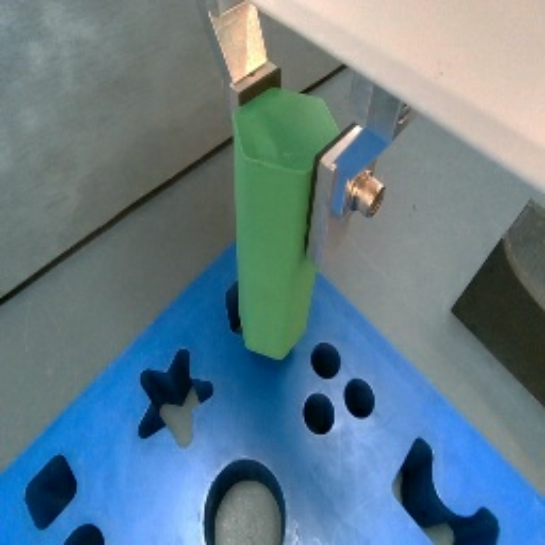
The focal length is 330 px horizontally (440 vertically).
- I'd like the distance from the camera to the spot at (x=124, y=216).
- 32.6 centimetres.
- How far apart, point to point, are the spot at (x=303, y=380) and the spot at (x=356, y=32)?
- 16.0 centimetres.
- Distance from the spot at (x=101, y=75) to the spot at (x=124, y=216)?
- 9.6 centimetres.
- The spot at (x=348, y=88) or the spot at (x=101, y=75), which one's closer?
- The spot at (x=101, y=75).
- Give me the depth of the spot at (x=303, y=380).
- 20.7 centimetres.
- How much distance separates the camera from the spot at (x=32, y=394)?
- 25.0 centimetres.
